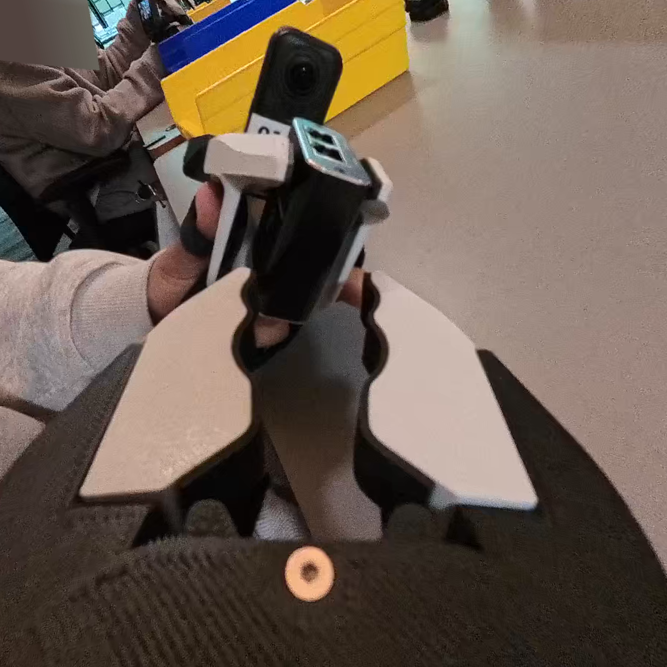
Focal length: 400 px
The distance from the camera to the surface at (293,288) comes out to 13 cm.
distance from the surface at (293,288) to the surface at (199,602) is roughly 9 cm
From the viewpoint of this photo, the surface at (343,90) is 47 cm away.
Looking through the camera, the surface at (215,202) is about 15 cm away.
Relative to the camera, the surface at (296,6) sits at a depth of 55 cm.
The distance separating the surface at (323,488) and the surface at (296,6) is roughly 66 cm.
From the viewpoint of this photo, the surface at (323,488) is 20 cm away.
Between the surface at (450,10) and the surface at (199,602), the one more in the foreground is the surface at (199,602).
